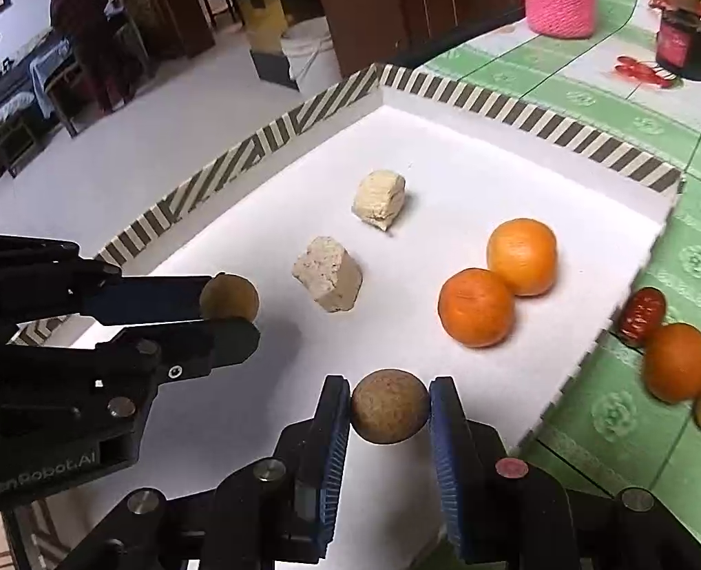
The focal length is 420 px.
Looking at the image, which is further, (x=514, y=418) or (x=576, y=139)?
(x=576, y=139)

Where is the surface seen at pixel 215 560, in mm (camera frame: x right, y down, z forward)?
(-22, 43, 54)

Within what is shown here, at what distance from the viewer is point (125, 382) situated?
103 mm

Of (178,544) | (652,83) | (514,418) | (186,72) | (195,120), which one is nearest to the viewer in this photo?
(178,544)

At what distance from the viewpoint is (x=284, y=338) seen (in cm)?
19.5

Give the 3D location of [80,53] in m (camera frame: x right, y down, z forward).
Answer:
(-2.192, -1.805, 2.492)

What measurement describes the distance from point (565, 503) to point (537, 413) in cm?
9.1

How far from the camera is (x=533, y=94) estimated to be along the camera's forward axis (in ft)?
0.92

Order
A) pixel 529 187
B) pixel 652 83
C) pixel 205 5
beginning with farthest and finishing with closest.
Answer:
1. pixel 205 5
2. pixel 652 83
3. pixel 529 187

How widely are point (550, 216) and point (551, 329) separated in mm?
69

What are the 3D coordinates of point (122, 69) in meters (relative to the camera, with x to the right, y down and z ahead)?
(-2.039, -1.860, 2.979)

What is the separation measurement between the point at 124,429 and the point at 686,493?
0.19m

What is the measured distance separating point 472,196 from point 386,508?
0.540 feet

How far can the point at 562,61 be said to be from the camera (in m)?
0.31

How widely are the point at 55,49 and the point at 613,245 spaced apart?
390.9 cm

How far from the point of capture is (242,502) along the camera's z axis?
6.9 centimetres

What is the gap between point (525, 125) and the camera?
0.714 feet

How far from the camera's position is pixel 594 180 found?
0.652ft

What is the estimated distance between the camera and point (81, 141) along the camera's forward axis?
266.9 cm

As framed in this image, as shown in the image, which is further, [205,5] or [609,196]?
[205,5]

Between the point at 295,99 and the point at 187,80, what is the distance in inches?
51.13

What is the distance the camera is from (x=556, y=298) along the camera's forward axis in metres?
0.17

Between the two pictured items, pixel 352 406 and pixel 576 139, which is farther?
pixel 576 139
